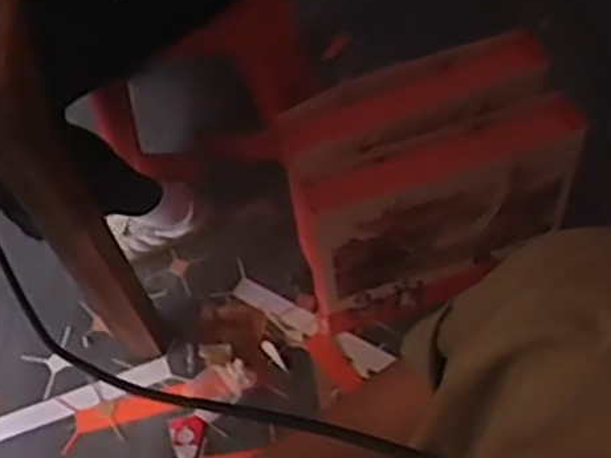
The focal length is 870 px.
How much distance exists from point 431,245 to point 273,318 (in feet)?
1.106

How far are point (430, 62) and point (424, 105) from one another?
7.2 centimetres

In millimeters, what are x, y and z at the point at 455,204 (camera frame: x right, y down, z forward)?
(220, -36, 1275)

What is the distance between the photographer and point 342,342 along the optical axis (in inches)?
57.53

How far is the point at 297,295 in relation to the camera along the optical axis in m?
1.530

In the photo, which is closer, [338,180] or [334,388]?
[338,180]

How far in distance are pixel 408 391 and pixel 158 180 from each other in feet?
3.160

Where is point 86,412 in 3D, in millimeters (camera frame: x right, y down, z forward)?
(-353, 296, 1409)

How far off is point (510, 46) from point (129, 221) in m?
0.690

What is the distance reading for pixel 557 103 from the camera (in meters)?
1.339

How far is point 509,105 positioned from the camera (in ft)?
4.326

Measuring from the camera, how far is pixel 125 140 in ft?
4.499

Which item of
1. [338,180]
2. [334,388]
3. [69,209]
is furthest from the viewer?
[334,388]

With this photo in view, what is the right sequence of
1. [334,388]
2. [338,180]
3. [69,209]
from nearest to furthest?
1. [69,209]
2. [338,180]
3. [334,388]

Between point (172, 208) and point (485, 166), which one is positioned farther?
point (172, 208)

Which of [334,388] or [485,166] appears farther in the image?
[334,388]

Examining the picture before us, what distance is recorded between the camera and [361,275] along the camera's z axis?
1.346 metres

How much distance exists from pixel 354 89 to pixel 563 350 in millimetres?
1012

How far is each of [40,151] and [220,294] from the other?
62.7cm

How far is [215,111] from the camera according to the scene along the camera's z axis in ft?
4.956

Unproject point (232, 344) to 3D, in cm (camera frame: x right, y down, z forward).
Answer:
(-12.4, 19.7, 148.0)

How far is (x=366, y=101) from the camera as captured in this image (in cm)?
131.1

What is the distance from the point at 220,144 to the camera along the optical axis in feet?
5.201
